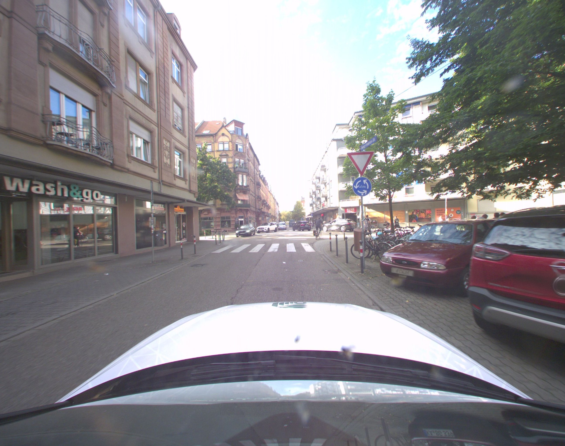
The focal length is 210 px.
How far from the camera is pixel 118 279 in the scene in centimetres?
599

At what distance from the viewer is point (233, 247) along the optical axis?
12917mm

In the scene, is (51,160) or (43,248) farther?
(51,160)

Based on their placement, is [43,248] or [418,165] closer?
[43,248]

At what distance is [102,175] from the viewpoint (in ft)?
30.2

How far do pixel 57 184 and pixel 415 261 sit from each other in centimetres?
1113

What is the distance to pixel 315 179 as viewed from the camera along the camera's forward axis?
60134mm

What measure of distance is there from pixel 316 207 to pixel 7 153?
5639 cm

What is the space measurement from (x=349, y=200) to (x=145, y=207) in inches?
1160

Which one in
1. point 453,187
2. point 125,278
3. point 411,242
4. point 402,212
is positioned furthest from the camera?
point 402,212

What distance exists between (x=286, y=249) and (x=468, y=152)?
8.59 metres

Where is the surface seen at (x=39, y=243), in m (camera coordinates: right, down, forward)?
(-9.58, 0.84, 8.20)

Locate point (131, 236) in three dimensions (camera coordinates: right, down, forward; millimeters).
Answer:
(-7756, 733, 10563)

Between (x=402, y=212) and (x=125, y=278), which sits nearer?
(x=125, y=278)

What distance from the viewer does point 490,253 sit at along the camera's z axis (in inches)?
94.7

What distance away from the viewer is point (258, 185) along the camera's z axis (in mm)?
55009

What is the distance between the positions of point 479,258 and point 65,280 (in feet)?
30.1

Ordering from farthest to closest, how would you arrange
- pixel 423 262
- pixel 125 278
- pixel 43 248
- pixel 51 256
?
pixel 51 256 → pixel 43 248 → pixel 125 278 → pixel 423 262

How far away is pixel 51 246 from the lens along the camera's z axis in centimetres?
730

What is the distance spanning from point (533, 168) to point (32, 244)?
17.3 metres

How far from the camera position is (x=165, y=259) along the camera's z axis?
9091 millimetres

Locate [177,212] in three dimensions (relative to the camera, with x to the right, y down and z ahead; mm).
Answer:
(-8446, -708, 16334)

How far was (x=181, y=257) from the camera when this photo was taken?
984 cm
